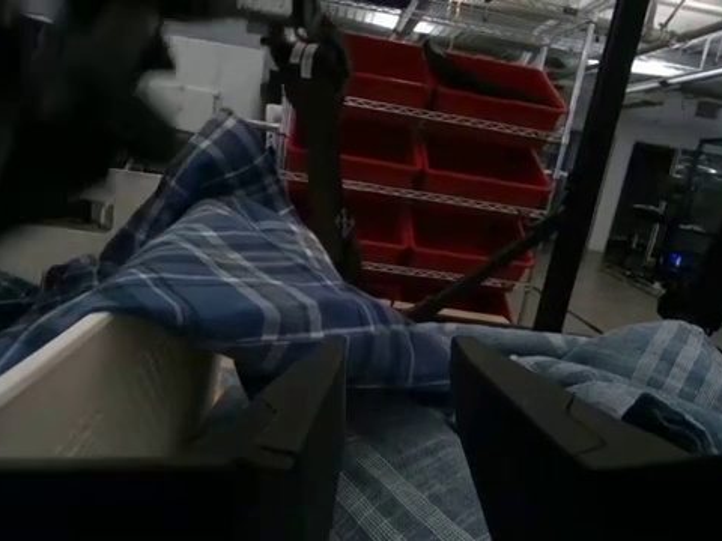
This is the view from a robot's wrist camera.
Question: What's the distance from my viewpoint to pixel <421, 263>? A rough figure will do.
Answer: around 204 centimeters

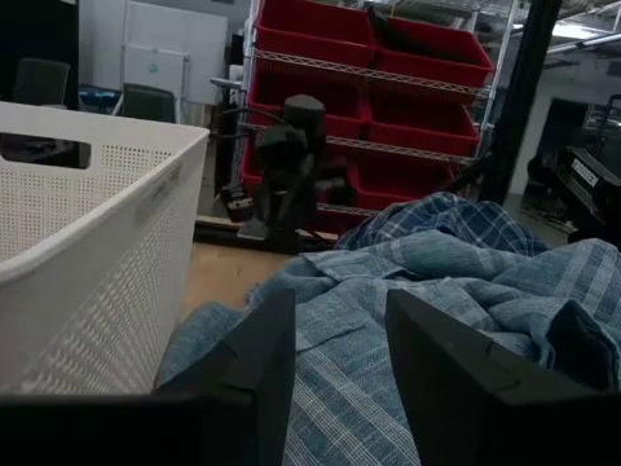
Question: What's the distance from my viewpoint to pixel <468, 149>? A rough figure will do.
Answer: around 192 centimeters

